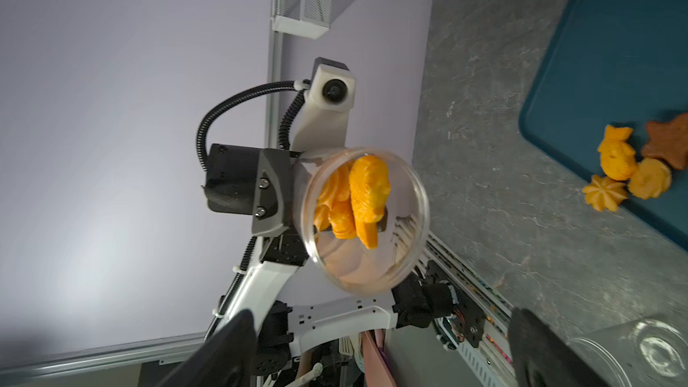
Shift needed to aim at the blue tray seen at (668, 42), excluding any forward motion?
right 29cm, up 6cm

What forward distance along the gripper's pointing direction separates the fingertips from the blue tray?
26cm

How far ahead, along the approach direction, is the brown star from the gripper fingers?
20cm

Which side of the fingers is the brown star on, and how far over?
right 28cm

